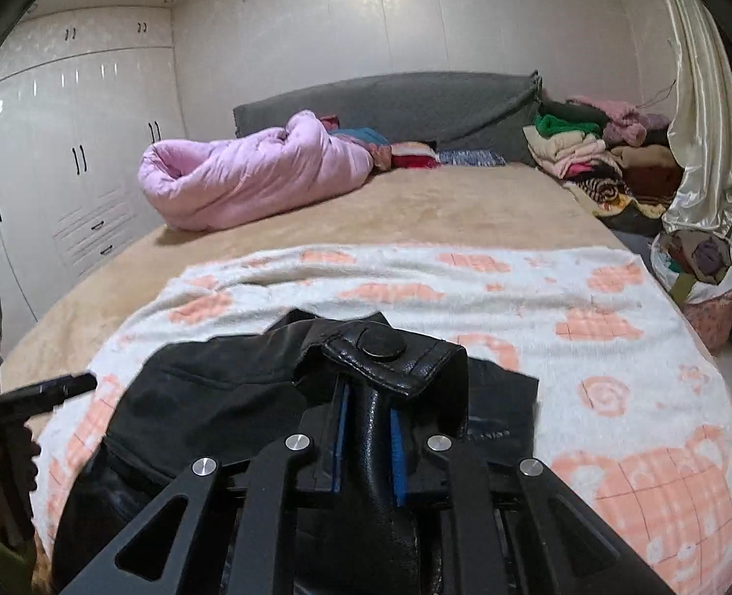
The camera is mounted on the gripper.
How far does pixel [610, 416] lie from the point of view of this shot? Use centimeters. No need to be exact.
Roughly 22 centimeters.
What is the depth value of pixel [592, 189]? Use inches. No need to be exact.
Roughly 42 inches.
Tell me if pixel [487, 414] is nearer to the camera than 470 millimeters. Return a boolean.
True
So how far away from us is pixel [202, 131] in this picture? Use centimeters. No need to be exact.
Roughly 214 centimeters.
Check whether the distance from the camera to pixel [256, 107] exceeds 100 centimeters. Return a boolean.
True
